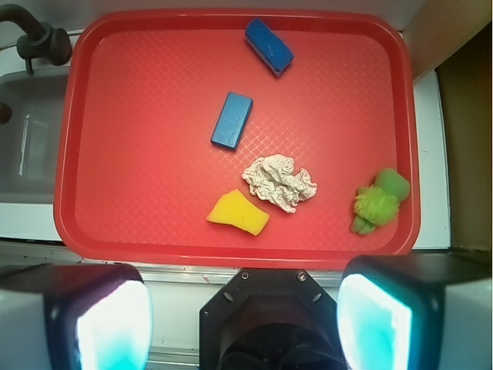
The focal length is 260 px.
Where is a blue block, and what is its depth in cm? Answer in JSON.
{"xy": [232, 119], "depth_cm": 28.2}
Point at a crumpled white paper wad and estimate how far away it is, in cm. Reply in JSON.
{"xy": [280, 180], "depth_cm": 25.8}
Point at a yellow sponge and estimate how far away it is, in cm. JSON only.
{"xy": [238, 213], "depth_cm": 25.7}
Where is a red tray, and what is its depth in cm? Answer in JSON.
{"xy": [155, 193], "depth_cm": 29.0}
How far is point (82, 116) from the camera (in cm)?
29.8
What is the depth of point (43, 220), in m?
0.293
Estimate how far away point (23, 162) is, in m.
0.300
